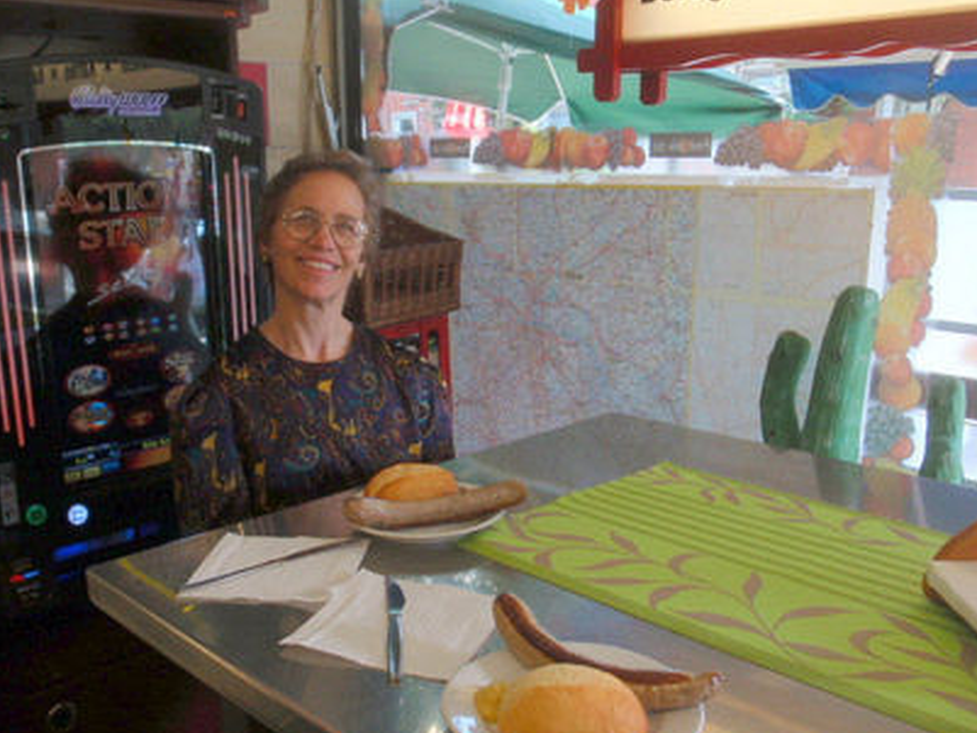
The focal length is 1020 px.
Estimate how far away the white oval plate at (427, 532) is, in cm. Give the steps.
Endpoints: (352, 528), (504, 516)
Physical size: about 22.8 cm
Size in the image = sqrt((504 - 352)^2 + (528 - 516)^2) = 152 px
Distance = focal length * physical size / size in the image = 1020 * 22.8 / 152 = 153.0 cm
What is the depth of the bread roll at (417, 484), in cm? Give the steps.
Endpoints: (366, 484), (460, 484)
Physical size: about 14.9 cm
Size in the image = 460 - 366 = 94 px
Distance = focal length * physical size / size in the image = 1020 * 14.9 / 94 = 161.7 cm
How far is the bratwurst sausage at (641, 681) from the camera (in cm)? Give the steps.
Endpoints: (493, 616), (708, 699)
Physical size: about 24.0 cm
Size in the image = sqrt((708 - 493)^2 + (699 - 616)^2) = 230 px
Distance = focal length * physical size / size in the image = 1020 * 24.0 / 230 = 106.4 cm
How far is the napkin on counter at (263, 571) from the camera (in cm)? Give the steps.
Endpoints: (177, 597), (365, 540)
Physical size: about 27.7 cm
Size in the image = sqrt((365 - 177)^2 + (597 - 540)^2) = 196 px
Distance = focal length * physical size / size in the image = 1020 * 27.7 / 196 = 144.2 cm
